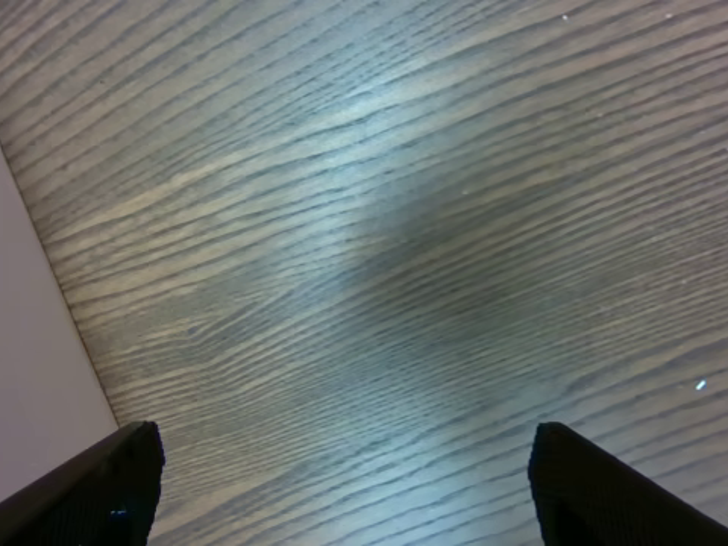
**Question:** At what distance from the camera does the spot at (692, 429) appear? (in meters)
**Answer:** 0.244

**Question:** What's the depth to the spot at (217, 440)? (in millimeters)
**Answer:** 265

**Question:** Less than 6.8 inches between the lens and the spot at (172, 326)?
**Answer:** no

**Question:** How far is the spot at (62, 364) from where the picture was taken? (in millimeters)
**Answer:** 239

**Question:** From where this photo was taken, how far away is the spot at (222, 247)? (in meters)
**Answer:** 0.243

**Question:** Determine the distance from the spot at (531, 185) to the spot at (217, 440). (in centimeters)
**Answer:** 20.7

